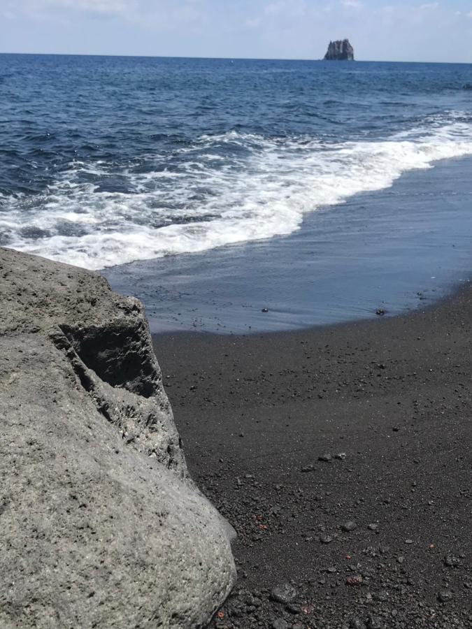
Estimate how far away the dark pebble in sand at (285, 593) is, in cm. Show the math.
Opposite edges: (270, 593), (297, 593)
Physical span: about 14.1 cm
Span in pixels = 297 - 270 = 27 px
Focal length: about 640 px
Distance = focal length * physical span / span in pixels = 640 * 14.1 / 27 = 334.2 cm
